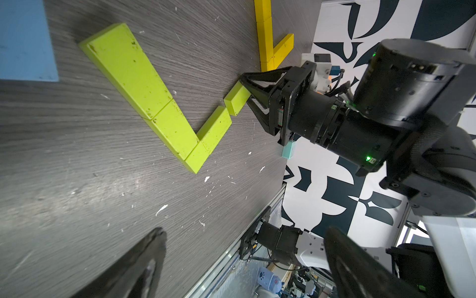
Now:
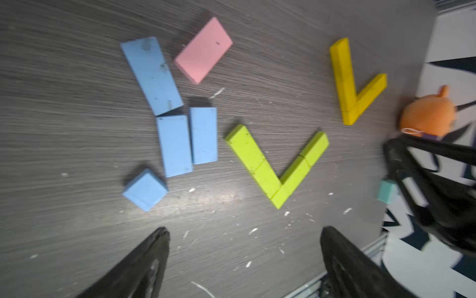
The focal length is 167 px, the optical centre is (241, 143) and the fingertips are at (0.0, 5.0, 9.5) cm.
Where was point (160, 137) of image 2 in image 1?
out of view
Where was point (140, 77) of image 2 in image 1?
out of view
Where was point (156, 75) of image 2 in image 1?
out of view
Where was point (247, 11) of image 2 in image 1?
out of view
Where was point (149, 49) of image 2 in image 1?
out of view
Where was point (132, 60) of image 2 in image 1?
out of view
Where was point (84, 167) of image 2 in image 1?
out of view
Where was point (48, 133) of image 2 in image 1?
out of view
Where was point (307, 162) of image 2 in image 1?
[229, 113]
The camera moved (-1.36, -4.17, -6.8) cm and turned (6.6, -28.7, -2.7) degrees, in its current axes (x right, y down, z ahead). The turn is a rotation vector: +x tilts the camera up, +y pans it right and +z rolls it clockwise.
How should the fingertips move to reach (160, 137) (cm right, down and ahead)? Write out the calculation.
In image 1: out of view, so can't triangulate
Estimated depth ≈ 16.9 cm
Right of the camera = (x - centre x) × depth / focal length = (160 - 241) × 16.9 / 167 = -8.2 cm
Down from the camera = (y - centre y) × depth / focal length = (137 - 143) × 16.9 / 167 = -0.6 cm
Offset = (right, down, depth) - fingertips = (-8.2, -0.6, 16.9) - (0.0, 5.0, 9.5) = (-8.2, -5.6, 7.4) cm
Between the fingers? no
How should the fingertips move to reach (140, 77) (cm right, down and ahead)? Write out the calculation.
In image 1: out of view, so can't triangulate
Estimated depth ≈ 15.0 cm
Right of the camera ≈ -9.2 cm
Down from the camera ≈ -5.5 cm
Offset = (right, down, depth) - fingertips = (-9.2, -5.5, 15.0) - (0.0, 5.0, 9.5) = (-9.2, -10.5, 5.5) cm
Between the fingers? no
